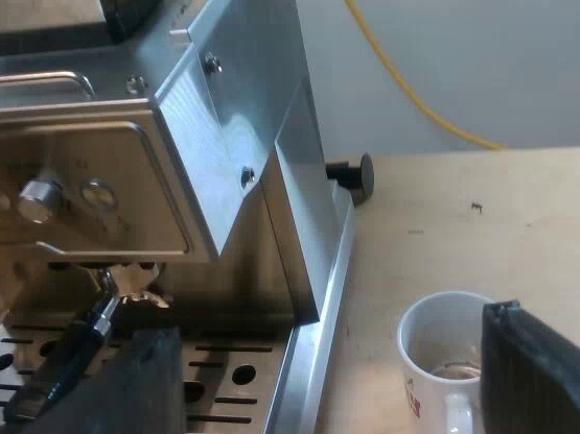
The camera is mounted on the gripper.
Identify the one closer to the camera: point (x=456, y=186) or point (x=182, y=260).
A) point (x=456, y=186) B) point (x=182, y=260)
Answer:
B
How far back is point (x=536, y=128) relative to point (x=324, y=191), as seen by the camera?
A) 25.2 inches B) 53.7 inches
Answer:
A
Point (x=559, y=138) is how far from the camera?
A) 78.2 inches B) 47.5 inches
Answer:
B
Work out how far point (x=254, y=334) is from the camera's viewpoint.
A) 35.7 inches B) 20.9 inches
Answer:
B
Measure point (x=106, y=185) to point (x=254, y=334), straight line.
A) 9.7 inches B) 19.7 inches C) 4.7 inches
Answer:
A
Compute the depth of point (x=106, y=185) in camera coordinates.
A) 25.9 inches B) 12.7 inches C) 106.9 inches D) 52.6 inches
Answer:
B
